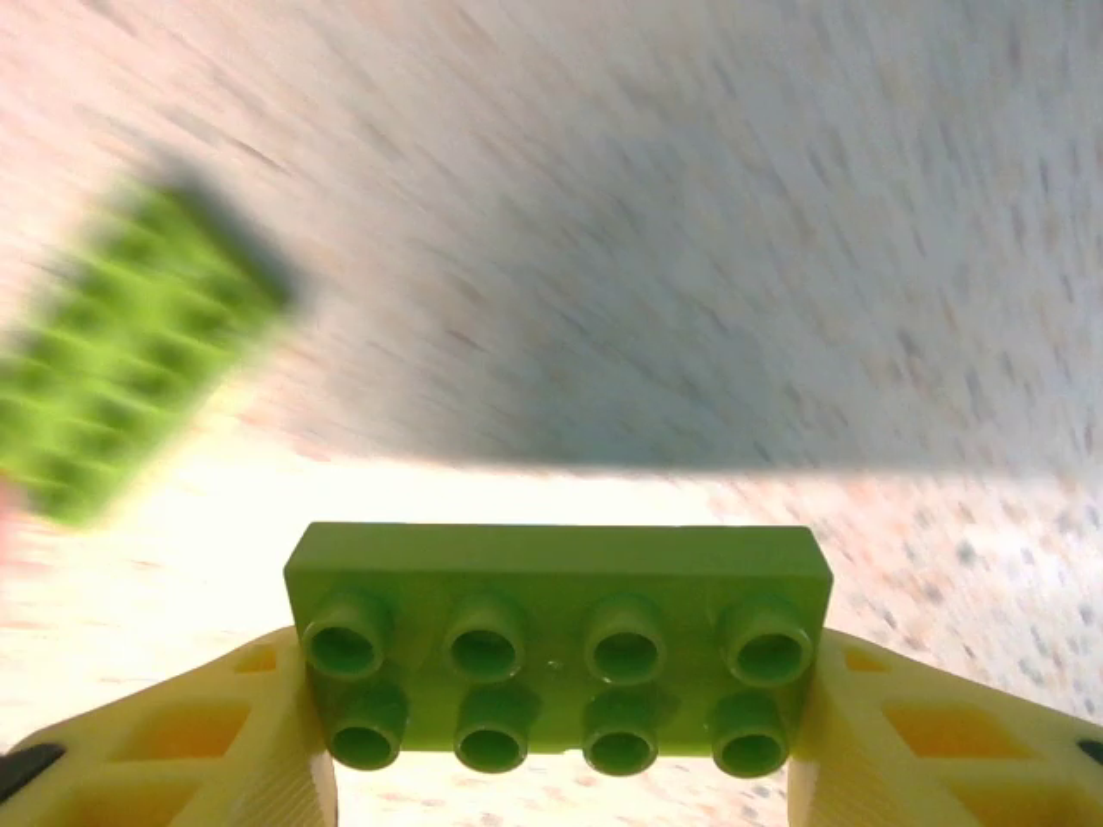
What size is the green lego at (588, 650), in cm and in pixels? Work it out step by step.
Actual size ≈ 5.9 cm
Edges: (303, 648), (813, 652)
Size in pixels = √((813 − 303)² + (652 − 648)²) = 510 px
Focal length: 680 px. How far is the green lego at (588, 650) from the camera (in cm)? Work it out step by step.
Distance from the camera = focal length × actual size ÷ size in pixels = 680 × 5.9 ÷ 510 = 7.9 cm
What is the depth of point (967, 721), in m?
0.07
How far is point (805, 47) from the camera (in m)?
0.10
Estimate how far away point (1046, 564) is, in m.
0.13
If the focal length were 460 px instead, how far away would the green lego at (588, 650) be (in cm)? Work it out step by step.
Distance from the camera = focal length × actual size ÷ size in pixels = 460 × 5.9 ÷ 510 = 5.3 cm
